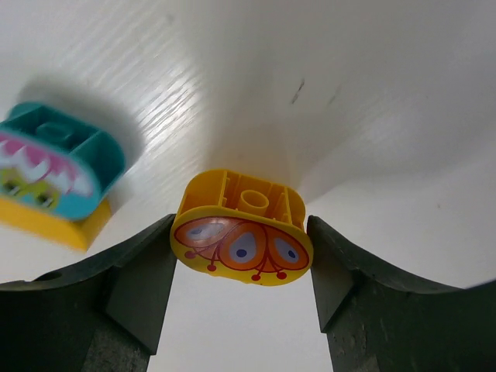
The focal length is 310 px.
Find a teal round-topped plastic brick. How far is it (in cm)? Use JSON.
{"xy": [60, 163], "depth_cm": 13.4}
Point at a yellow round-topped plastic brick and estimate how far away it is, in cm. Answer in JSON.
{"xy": [236, 230], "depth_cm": 12.1}
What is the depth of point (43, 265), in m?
0.214
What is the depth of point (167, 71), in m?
0.142
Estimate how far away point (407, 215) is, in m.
0.178
